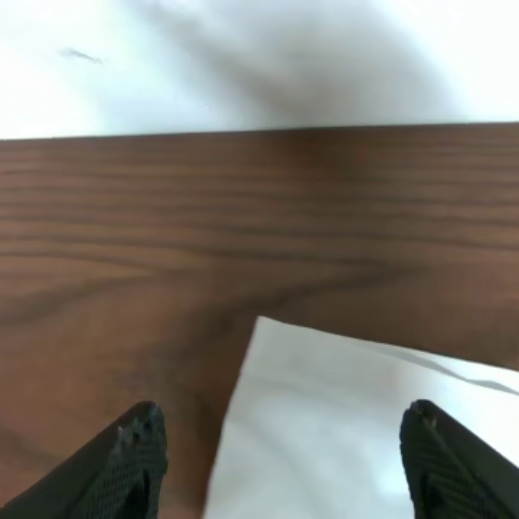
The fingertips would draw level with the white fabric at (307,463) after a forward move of 3.9 cm.
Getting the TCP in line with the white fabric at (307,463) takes 0.8 cm to the right and 5.7 cm down.
